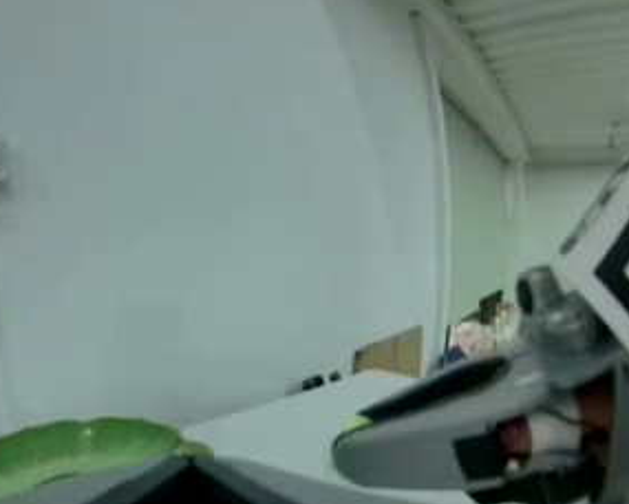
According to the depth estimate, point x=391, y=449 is 13.5 centimetres from the camera.
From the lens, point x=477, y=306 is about 343.6 centimetres away.
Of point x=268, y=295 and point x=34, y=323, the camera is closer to point x=34, y=323.
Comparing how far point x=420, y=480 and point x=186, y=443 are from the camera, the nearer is point x=420, y=480.
